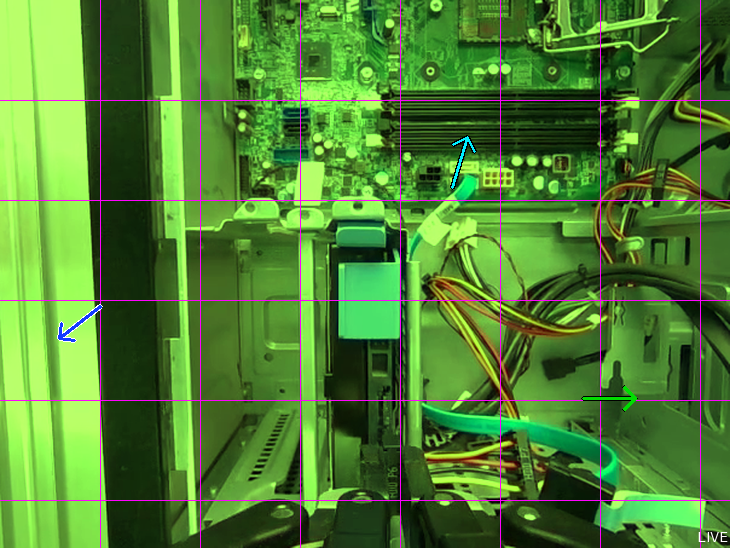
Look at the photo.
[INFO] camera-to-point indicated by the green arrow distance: 29.3 cm
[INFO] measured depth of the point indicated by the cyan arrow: 29.2 cm
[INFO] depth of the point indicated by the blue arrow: 32.2 cm
